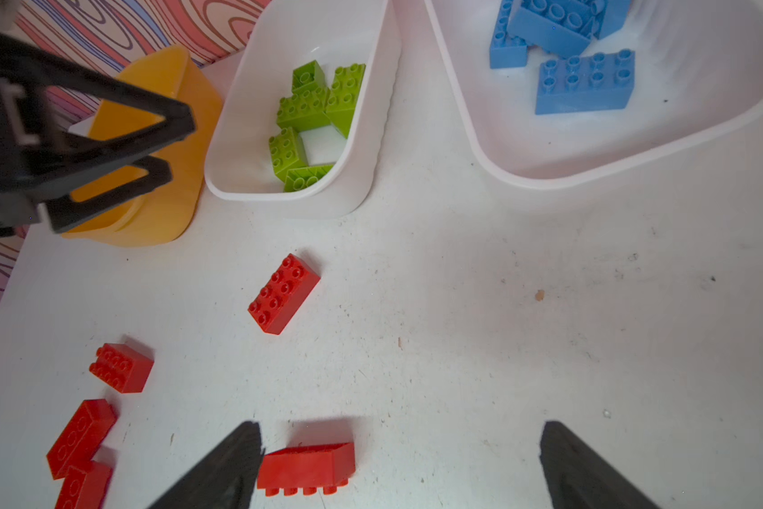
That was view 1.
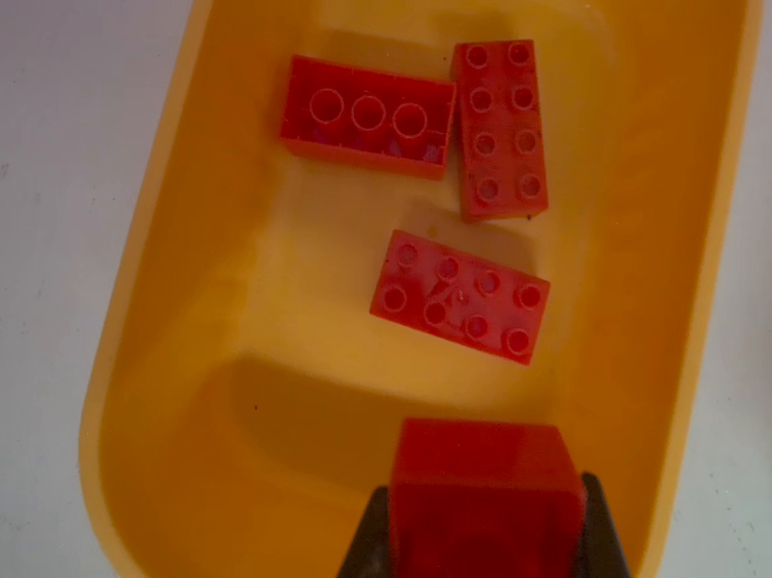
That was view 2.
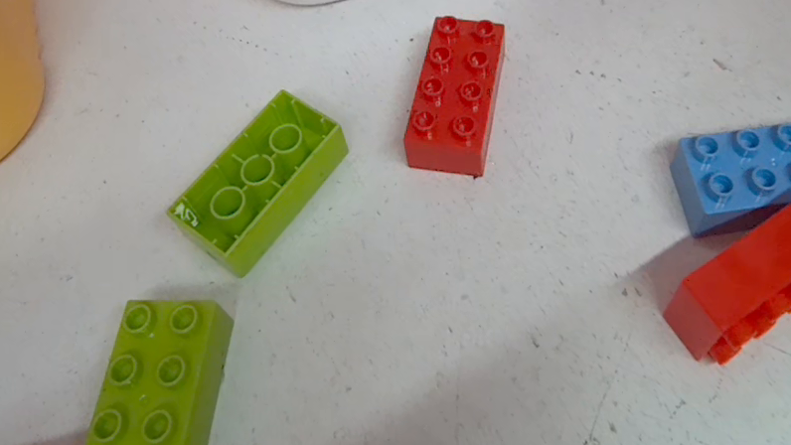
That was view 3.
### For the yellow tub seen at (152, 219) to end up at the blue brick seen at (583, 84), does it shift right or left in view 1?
right

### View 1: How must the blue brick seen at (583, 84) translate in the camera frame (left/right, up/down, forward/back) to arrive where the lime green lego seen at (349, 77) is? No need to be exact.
left by 0.18 m, up by 0.04 m, forward by 0.06 m

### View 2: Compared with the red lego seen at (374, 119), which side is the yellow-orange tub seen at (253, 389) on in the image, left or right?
left

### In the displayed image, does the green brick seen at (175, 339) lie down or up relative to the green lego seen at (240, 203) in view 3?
down

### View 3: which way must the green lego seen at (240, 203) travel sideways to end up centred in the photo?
right

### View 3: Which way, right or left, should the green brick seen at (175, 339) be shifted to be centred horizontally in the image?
right

